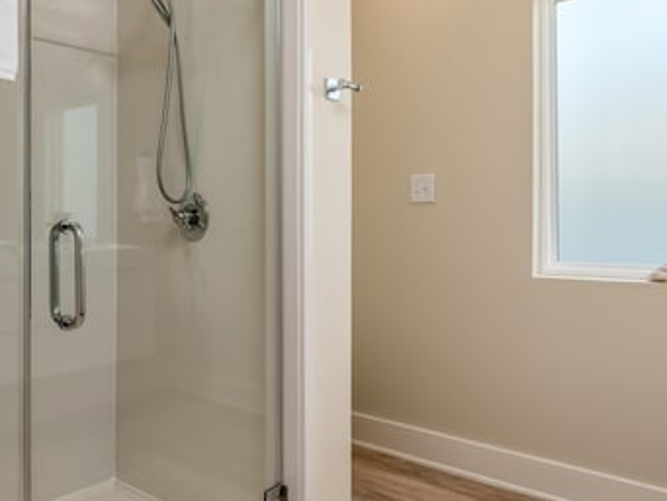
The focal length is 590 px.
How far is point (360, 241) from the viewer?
292 cm

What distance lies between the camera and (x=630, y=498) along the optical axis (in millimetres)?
2205

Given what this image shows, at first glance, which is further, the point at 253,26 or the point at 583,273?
the point at 583,273

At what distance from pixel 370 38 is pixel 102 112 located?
1.35 metres

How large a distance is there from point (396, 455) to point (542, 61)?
73.8 inches

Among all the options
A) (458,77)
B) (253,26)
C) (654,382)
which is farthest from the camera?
(458,77)

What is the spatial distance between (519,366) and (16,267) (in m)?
1.95

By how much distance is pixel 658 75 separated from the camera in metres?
2.18

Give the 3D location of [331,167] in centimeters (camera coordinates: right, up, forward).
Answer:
(-1, 26, 180)

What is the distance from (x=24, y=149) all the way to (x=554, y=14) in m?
2.07

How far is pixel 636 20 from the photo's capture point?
221cm

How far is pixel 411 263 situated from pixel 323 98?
1.18 metres

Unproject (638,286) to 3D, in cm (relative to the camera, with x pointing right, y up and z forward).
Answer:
(111, -13, 218)

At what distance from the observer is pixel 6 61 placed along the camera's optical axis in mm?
1146

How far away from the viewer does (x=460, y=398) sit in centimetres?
263

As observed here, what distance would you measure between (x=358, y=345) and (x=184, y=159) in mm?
1386

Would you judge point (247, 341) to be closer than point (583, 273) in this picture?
Yes

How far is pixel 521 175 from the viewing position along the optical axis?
240 cm

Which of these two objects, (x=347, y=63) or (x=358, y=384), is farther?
(x=358, y=384)

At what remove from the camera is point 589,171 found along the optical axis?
92.7 inches

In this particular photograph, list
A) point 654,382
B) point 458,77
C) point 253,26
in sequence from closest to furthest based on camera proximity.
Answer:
point 253,26 < point 654,382 < point 458,77

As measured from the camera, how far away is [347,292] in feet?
6.16

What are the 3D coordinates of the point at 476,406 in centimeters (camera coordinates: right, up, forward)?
(61, -66, 258)
